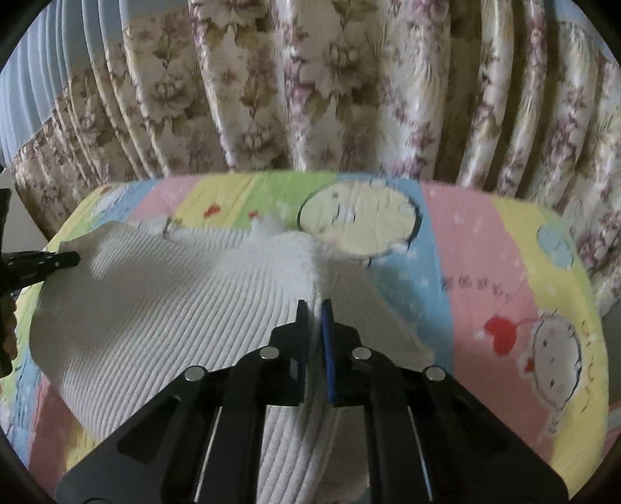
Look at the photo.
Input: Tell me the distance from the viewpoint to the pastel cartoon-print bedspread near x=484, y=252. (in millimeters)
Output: 213 mm
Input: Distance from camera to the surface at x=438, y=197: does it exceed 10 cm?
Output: yes
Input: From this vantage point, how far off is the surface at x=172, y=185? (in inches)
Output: 14.7 in
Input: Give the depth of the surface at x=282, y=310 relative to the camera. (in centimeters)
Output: 17.0 cm
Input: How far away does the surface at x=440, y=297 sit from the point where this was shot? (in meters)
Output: 0.187 m
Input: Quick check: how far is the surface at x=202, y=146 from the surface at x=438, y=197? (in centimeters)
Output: 62.8 cm
